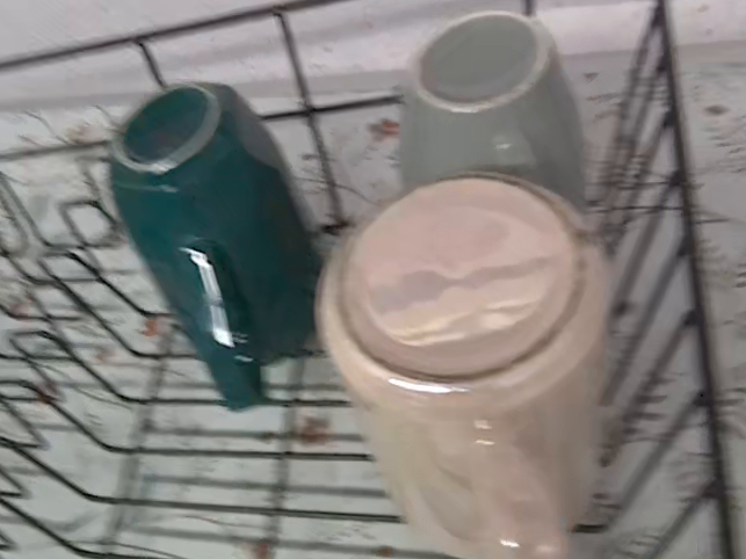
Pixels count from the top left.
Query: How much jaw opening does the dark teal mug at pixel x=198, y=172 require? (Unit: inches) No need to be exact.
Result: 3 inches
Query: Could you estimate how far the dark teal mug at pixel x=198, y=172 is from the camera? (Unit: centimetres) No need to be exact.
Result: 31 centimetres
